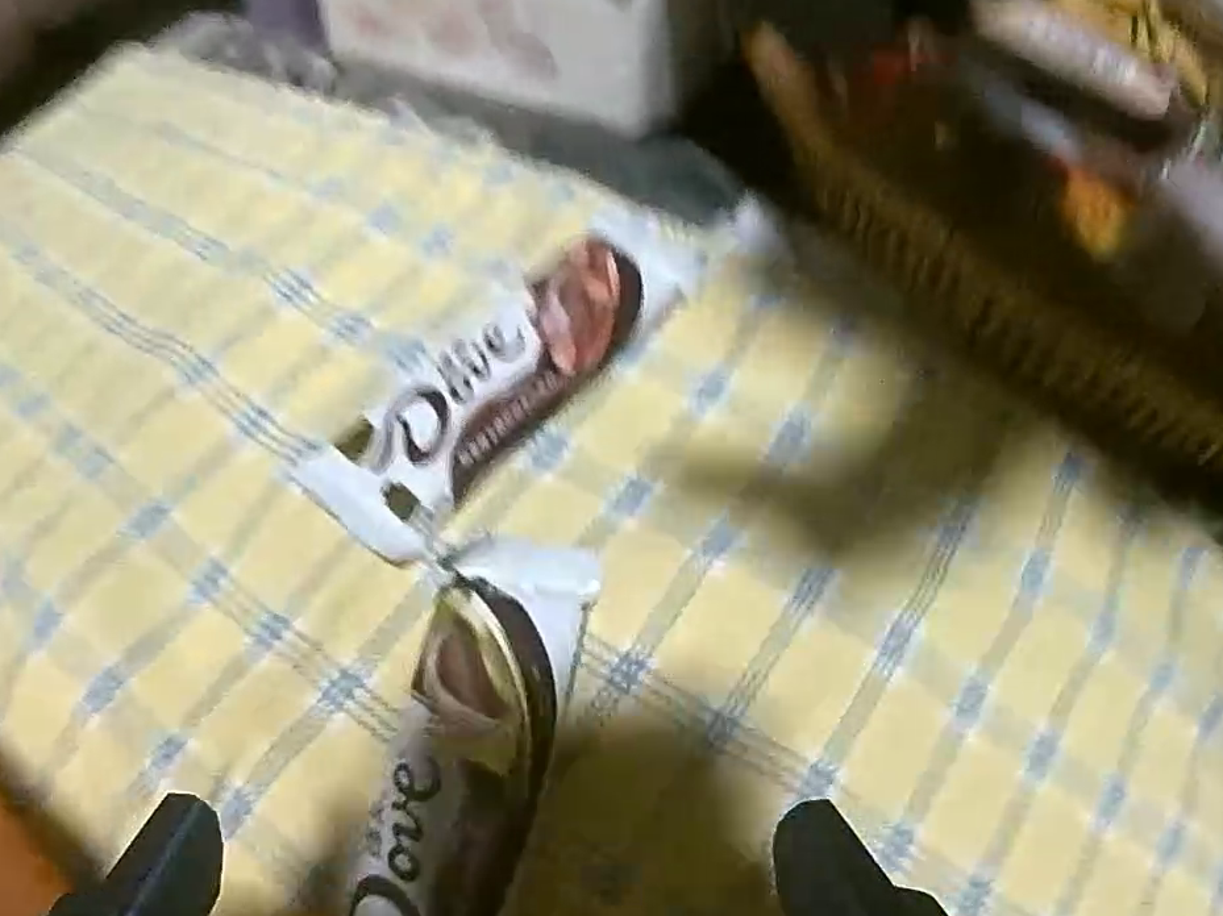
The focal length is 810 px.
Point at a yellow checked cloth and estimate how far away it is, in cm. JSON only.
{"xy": [15, 509], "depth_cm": 25.1}
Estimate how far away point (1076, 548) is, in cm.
21.9
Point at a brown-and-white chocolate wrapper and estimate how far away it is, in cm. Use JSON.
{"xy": [446, 836], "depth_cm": 20.0}
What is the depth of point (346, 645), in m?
0.227
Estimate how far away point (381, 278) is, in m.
0.282
